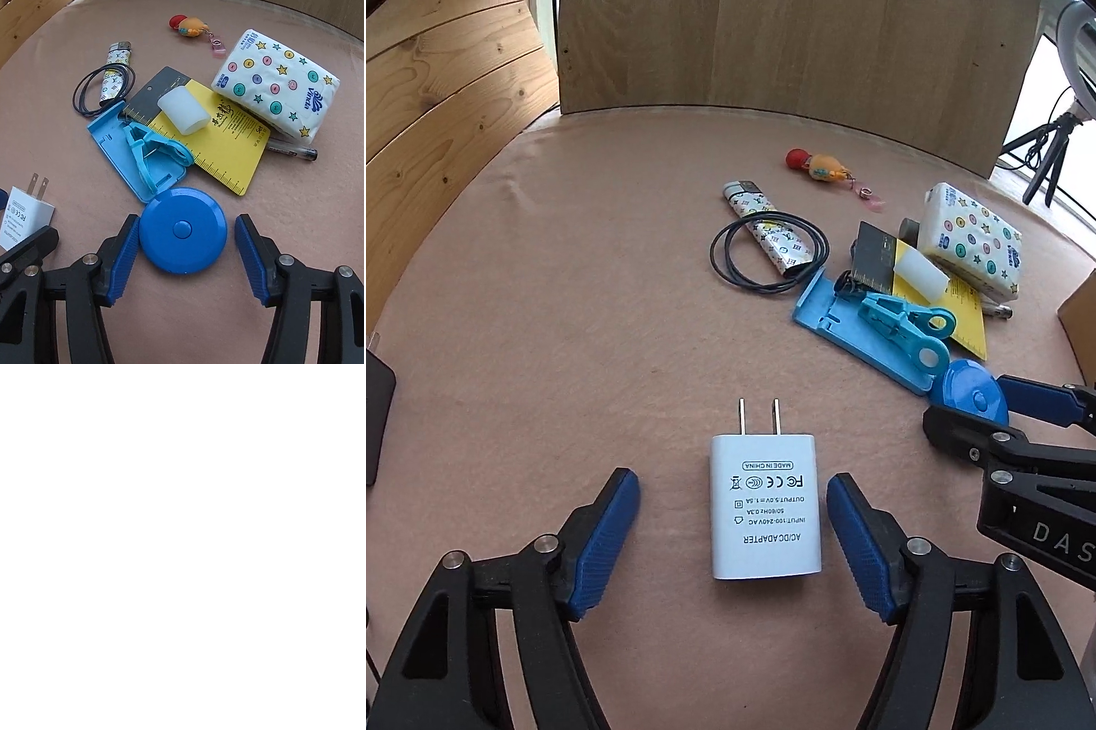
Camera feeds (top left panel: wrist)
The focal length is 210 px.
The white cap at (x=182, y=108) length? Tell me briefly.
32 mm end to end.
Which sits in front relative to the camera, the pen at (x=292, y=152) or the round blue tape measure at (x=182, y=229)? Tell me briefly.
Closer: the round blue tape measure
How wide does the white cap at (x=182, y=108) measure? Tell me briefly.
Roughly 21 mm.
How far is the round blue tape measure at (x=182, y=229) located from the white cap at (x=182, y=108)? Tell me briefly.
About 70 mm apart.
